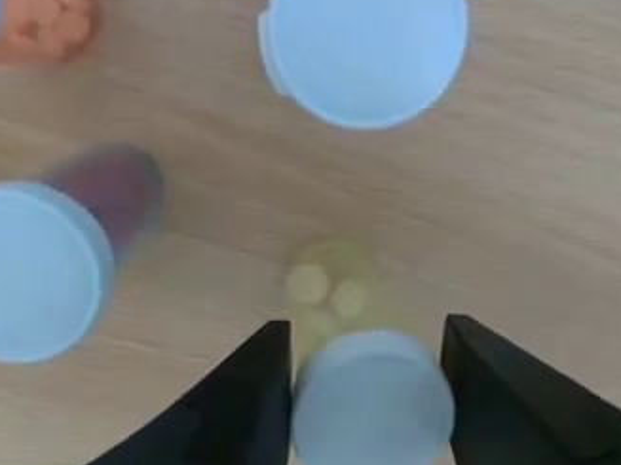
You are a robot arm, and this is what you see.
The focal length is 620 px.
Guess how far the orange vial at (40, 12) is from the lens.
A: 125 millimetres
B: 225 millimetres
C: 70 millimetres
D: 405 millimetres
A
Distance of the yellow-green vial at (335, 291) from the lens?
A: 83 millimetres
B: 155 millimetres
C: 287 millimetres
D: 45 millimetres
B
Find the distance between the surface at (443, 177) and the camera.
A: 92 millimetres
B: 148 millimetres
B
